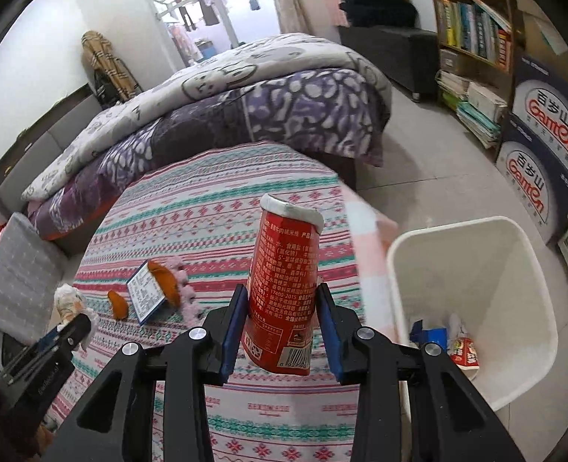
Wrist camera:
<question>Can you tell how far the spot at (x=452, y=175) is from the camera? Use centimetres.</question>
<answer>Around 58.9 centimetres.</answer>
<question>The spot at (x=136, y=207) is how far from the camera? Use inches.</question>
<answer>Around 16.4 inches.</answer>
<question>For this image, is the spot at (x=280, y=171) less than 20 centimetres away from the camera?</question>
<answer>No.</answer>
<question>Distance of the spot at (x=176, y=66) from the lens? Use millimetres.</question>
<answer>Around 1864 millimetres.</answer>
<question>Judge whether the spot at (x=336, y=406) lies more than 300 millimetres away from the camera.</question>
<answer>No.</answer>
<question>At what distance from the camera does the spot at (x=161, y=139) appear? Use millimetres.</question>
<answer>Around 481 millimetres.</answer>
